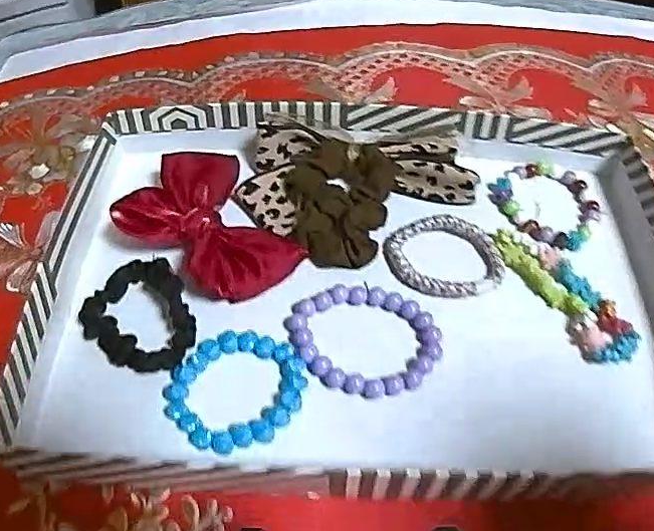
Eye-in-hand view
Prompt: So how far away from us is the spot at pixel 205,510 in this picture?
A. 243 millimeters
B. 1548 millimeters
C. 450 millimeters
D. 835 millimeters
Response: A.

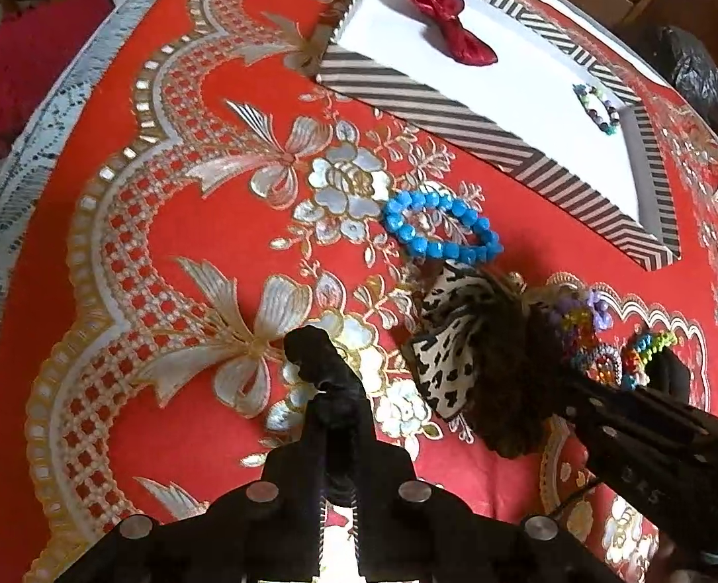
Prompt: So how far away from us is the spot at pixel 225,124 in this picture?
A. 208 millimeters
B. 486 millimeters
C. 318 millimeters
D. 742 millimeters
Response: A.

